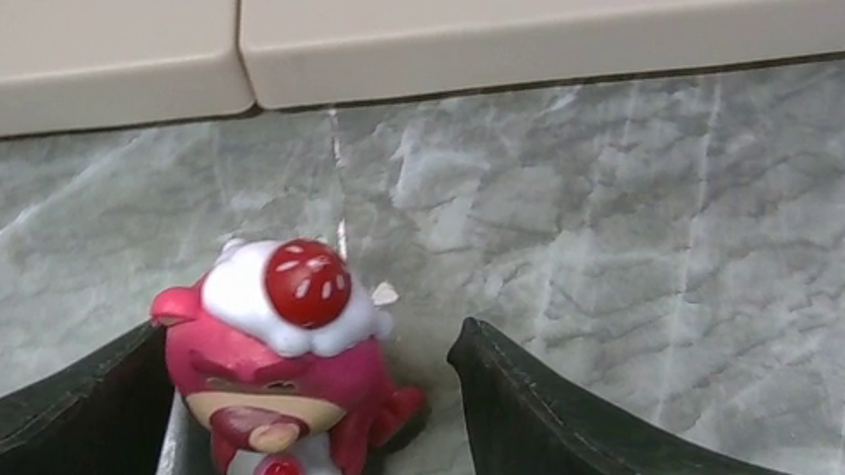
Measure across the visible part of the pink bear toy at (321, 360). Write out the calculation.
Actual size: about 3.6 cm
Endpoints: (199, 422), (391, 326)
Size in pixels = sqrt((391 - 199)^2 + (422 - 326)^2) = 215 px
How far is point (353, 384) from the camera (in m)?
0.108
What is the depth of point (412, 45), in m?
0.157
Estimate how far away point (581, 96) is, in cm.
17.3
